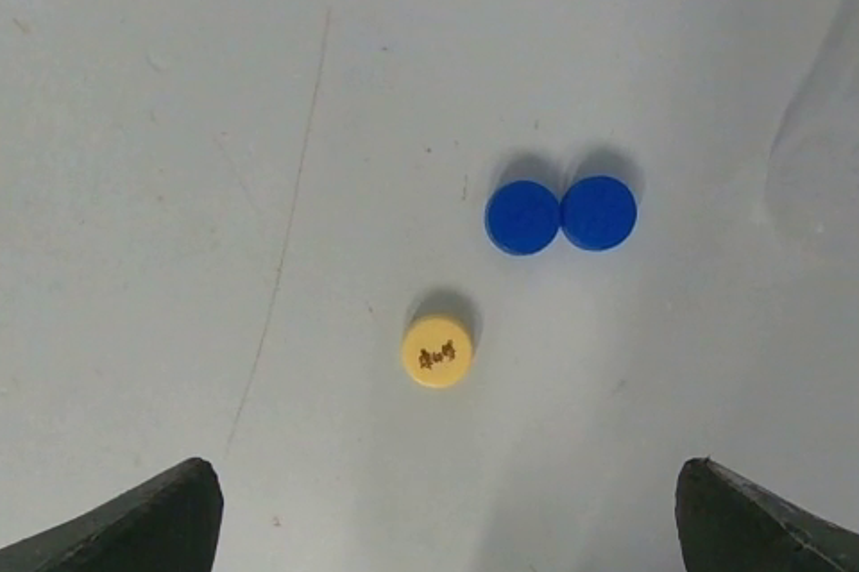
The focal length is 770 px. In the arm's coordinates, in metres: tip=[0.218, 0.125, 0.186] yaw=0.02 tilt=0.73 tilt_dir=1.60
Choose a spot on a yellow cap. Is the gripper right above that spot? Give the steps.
Yellow cap: pixel (439, 344)
Where the gripper would land: (454, 363)
Gap right in the image ≈ -0.006 m
Gap up in the image ≈ 0.008 m
Image right, in the arm's axes = (cos(yaw), sin(yaw)) = (cos(0.02), sin(0.02)) = (1.000, 0.020)
Image up, in the arm's axes = (-sin(yaw), cos(yaw)) = (-0.020, 1.000)
Move = gap right · image right + gap up · image up = -0.006 · (1.000, 0.020) + 0.008 · (-0.020, 1.000) = (-0.006, 0.008) m
Goal = tip + move = (0.218, 0.125) + (-0.006, 0.008) = (0.212, 0.133) m
Distance to move = √((-0.006)² + 0.008²) = 0.010 m
Lined up (within 0.02 m)? 0.010 < 0.02, so yes
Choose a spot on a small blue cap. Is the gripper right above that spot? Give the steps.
Small blue cap: pixel (596, 201)
Where the gripper would land: (454, 363)
Gap right in the image ≈ 0.057 m
Gap up in the image ≈ 0.065 m
Image right, in the arm's axes = (cos(yaw), sin(yaw)) = (cos(0.02), sin(0.02)) = (1.000, 0.020)
Image up, in the arm's axes = (-sin(yaw), cos(yaw)) = (-0.020, 1.000)
Move = gap right · image right + gap up · image up = 0.057 · (1.000, 0.020) + 0.065 · (-0.020, 1.000) = (0.056, 0.066) m
Goal = tip + move = (0.218, 0.125) + (0.056, 0.066) = (0.274, 0.191) m
Distance to move = √(0.056² + 0.066²) = 0.087 m
Lined up (within 0.02 m)? 0.087 ≥ 0.02, so no
